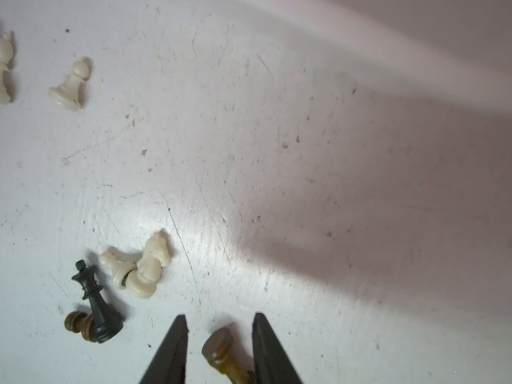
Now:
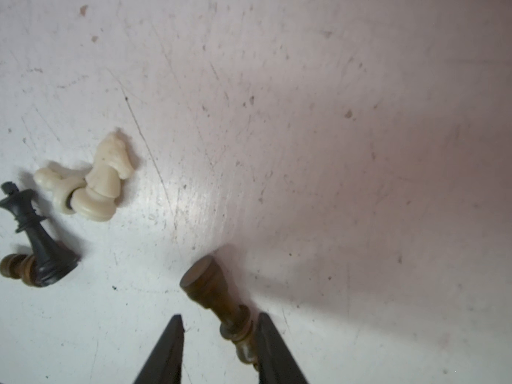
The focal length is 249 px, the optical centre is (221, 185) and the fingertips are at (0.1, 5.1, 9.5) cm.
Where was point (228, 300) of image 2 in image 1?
[239, 367]
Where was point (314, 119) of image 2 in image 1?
[303, 235]
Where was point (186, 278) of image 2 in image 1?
[207, 347]
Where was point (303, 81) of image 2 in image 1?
[295, 209]
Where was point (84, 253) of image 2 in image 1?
[128, 316]
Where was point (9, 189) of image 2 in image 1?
[81, 266]
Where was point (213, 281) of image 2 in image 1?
[227, 351]
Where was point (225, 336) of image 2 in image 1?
out of view
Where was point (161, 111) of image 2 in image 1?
[193, 219]
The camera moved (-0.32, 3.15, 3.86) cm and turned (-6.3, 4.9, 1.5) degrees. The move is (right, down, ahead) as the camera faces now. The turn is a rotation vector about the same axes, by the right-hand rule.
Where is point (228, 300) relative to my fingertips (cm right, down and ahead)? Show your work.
In image 1: (239, 367)
Lens distortion: small, but non-square pixels can throw off triangulation
Depth by eye ≈ 11.1 cm
Right of the camera ≈ 0.3 cm
Down from the camera ≈ 4.8 cm
From the fingertips = (right, down, depth) - fingertips = (0.3, 4.8, 11.1) - (0.1, 5.1, 9.5) = (0.2, -0.3, 1.6) cm
Between the fingers? no
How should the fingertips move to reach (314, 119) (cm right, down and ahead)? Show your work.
In image 1: (303, 235)
Lens distortion: small, but non-square pixels can throw off triangulation
Depth by eye ≈ 9.2 cm
Right of the camera ≈ 3.4 cm
Down from the camera ≈ -2.3 cm
From the fingertips = (right, down, depth) - fingertips = (3.4, -2.3, 9.2) - (0.1, 5.1, 9.5) = (3.3, -7.4, -0.3) cm
Between the fingers? no
